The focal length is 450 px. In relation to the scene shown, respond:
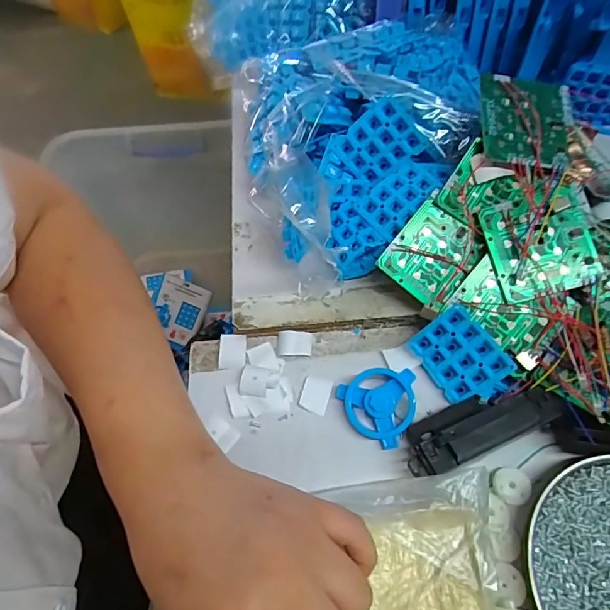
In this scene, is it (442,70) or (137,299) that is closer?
(137,299)

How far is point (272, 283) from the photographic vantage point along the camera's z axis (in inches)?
14.69

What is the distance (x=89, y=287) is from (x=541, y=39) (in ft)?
1.46

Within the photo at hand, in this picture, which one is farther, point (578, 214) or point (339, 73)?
point (339, 73)

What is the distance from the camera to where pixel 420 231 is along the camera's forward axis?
332 millimetres

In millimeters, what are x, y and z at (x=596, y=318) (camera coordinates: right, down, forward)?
(197, 9, 303)

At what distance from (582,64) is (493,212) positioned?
0.23m

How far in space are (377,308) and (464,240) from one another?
0.271 feet

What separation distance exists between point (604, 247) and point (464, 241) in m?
0.10

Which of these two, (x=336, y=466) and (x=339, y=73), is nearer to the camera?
(x=336, y=466)

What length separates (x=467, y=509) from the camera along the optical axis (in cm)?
26.0

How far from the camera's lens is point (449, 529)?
0.26 m

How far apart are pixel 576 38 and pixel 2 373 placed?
538mm

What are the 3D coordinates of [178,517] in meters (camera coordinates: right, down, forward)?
(-0.059, 0.099, 0.210)

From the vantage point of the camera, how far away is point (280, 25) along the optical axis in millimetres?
491

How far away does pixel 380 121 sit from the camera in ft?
1.14

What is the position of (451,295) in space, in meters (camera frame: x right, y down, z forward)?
(0.108, -0.007, 0.332)

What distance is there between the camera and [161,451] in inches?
9.14

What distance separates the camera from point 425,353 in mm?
332

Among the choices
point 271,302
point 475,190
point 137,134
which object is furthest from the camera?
point 137,134

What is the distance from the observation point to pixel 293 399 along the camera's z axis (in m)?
0.33

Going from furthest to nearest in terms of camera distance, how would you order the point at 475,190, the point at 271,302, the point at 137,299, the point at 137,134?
the point at 137,134 > the point at 271,302 > the point at 475,190 > the point at 137,299

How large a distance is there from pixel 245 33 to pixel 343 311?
35.1cm
